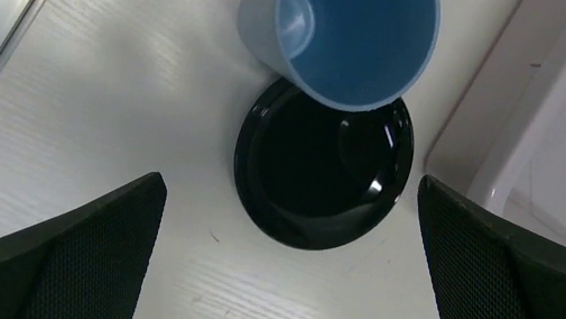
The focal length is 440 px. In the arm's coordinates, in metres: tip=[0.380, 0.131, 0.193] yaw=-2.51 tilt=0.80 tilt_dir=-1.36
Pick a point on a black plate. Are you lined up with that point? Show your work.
Black plate: pixel (322, 172)
Spot straight below the gripper: (202, 115)
Offset right in the image ≈ 0.088 m
Offset up in the image ≈ -0.047 m
Image right, in the arm's axes = (cos(yaw), sin(yaw)) = (cos(-2.51), sin(-2.51)) = (-0.807, -0.590)
Image up, in the arm's axes = (-sin(yaw), cos(yaw)) = (0.590, -0.807)
Move = offset right * image right + offset up * image up = 0.088 * (-0.807, -0.590) + (-0.047) * (0.590, -0.807) = (-0.099, -0.014) m
New position = tip + move = (0.380, 0.131) + (-0.099, -0.014) = (0.281, 0.117) m
Length of the move = sqrt((-0.099)^2 + (-0.014)^2) = 0.100 m
Lined up (within 0.02 m)? 0.100 >= 0.02, so no
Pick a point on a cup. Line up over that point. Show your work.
Cup: pixel (342, 18)
Spot straight below the gripper: (202, 115)
Offset right in the image ≈ 0.084 m
Offset up in the image ≈ 0.066 m
Image right, in the arm's axes = (cos(yaw), sin(yaw)) = (cos(-2.51), sin(-2.51)) = (-0.807, -0.590)
Image up, in the arm's axes = (-sin(yaw), cos(yaw)) = (0.590, -0.807)
Move = offset right * image right + offset up * image up = 0.084 * (-0.807, -0.590) + 0.066 * (0.590, -0.807) = (-0.029, -0.103) m
New position = tip + move = (0.380, 0.131) + (-0.029, -0.103) = (0.351, 0.028) m
Length of the move = sqrt((-0.029)^2 + (-0.103)^2) = 0.107 m
Lined up before moving (within 0.02 m)? 0.107 >= 0.02, so no
